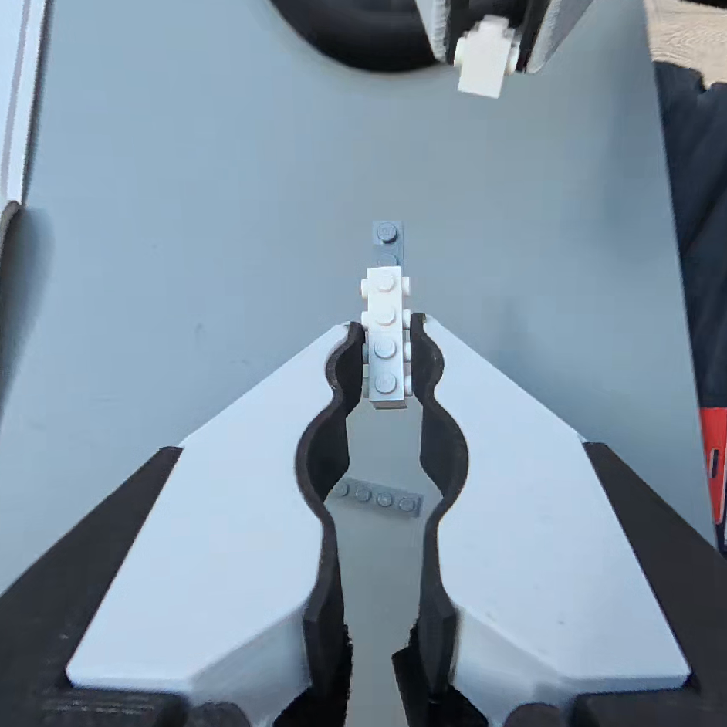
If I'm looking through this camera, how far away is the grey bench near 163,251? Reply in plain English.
In this image, the depth of the grey bench near 163,251 is roughly 22.5 centimetres.
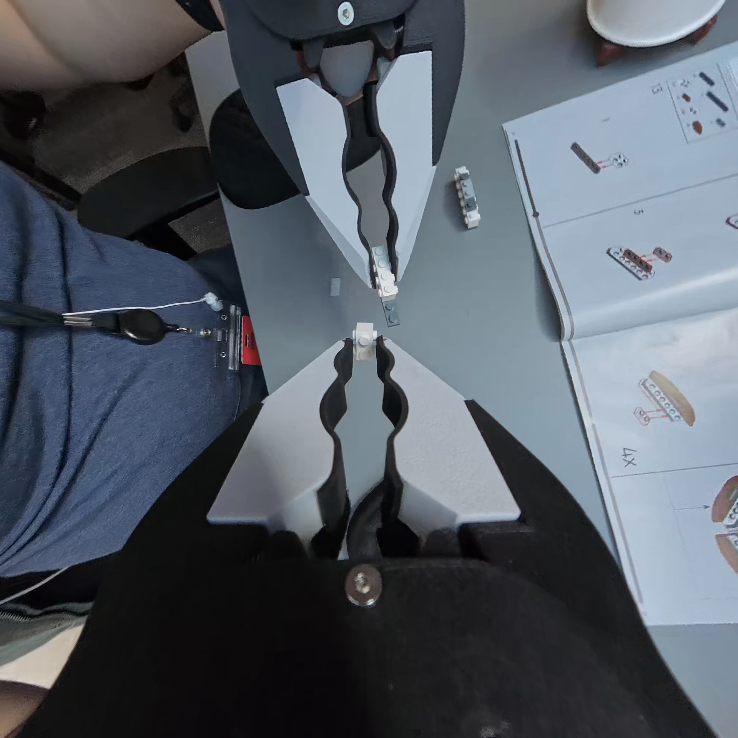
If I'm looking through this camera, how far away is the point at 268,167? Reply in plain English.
In this image, the depth of the point at 268,167 is roughly 29.4 centimetres.
